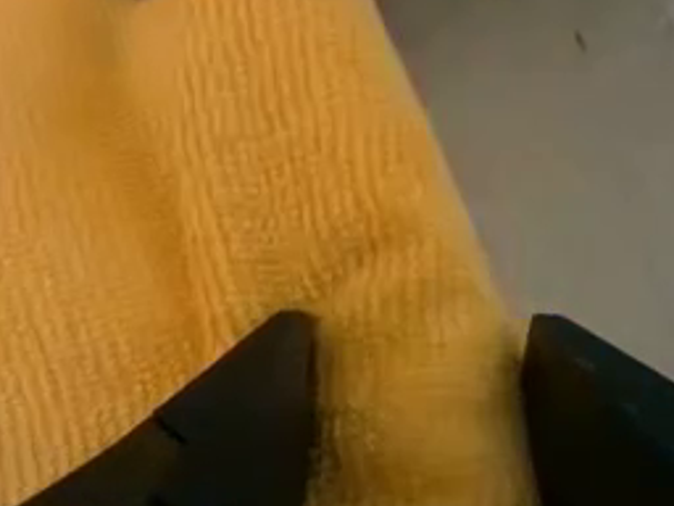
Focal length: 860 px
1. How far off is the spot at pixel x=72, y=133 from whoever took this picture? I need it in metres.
0.125 metres
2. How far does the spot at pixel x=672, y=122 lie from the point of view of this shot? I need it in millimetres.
123 millimetres
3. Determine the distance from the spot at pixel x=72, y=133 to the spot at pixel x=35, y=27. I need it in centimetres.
2.1 centimetres
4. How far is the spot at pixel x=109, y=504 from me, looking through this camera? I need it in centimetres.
6.1 centimetres
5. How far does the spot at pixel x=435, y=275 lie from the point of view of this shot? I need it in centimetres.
10.4 centimetres
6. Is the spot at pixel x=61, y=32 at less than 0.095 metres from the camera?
Nope
